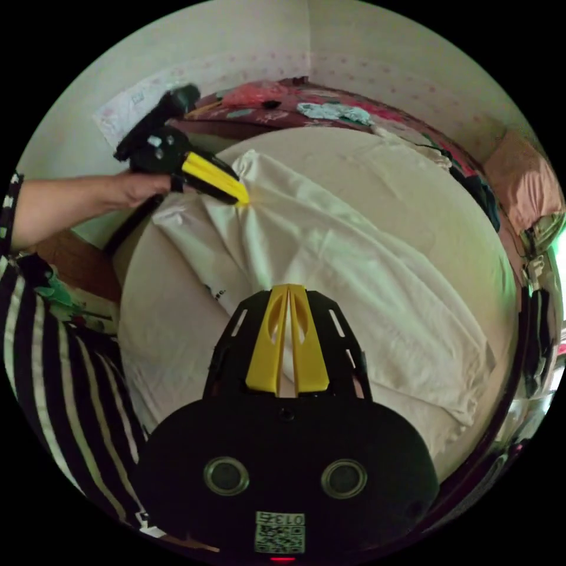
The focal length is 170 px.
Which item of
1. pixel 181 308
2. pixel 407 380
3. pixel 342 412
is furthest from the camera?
pixel 181 308

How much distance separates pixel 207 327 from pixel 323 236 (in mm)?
196

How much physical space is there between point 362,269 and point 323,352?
16.3 centimetres

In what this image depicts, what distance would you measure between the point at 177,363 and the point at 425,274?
1.247 feet

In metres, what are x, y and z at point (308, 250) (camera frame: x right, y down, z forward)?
(0.031, -0.049, 0.211)

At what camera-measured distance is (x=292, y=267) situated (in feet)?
0.672

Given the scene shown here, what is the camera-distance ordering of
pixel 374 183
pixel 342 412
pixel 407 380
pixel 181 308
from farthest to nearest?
1. pixel 374 183
2. pixel 181 308
3. pixel 407 380
4. pixel 342 412

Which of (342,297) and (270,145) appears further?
(270,145)

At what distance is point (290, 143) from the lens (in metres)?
0.321

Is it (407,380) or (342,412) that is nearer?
(342,412)

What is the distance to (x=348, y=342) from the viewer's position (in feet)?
0.246

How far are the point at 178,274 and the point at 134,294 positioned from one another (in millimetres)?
108

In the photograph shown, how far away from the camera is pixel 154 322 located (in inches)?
7.98

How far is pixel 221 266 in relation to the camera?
8.43 inches

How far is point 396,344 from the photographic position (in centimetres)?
17.0

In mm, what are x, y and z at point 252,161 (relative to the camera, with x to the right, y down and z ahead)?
(-67, -261, 280)

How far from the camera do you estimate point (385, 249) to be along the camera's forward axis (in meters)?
0.211

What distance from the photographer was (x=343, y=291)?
0.192 m

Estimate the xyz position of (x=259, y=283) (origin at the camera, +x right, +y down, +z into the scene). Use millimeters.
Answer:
(-30, -7, 196)

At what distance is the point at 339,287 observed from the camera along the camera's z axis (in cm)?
19.4

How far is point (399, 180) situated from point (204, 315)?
0.464 meters

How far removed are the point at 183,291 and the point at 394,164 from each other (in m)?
0.533

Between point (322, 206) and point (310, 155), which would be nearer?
point (322, 206)
